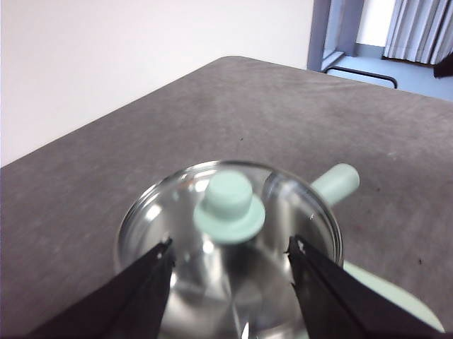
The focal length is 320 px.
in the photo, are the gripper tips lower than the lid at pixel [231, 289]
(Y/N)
N.

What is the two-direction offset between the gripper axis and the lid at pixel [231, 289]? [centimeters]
It's 0.1cm left and 10.5cm down.

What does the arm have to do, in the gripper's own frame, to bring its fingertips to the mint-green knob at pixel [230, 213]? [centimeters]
You'd move 0.2cm left, 2.9cm down and 8.0cm forward.

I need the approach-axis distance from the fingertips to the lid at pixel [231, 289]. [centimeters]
9.8cm in the pointing direction.

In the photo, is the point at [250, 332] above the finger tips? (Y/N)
N.

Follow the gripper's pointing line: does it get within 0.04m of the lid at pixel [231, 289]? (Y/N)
N.

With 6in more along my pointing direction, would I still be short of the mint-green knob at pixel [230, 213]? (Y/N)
N.

